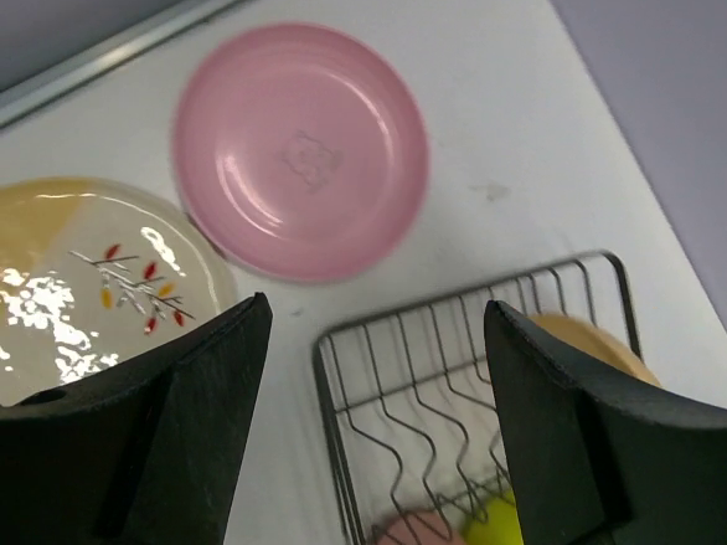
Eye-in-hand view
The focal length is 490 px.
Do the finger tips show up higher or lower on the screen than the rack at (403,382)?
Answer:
Higher.
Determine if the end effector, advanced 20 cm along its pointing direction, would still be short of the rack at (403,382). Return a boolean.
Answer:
False
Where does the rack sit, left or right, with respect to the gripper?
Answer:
Right.
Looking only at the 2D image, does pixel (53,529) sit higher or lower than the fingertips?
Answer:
Lower.
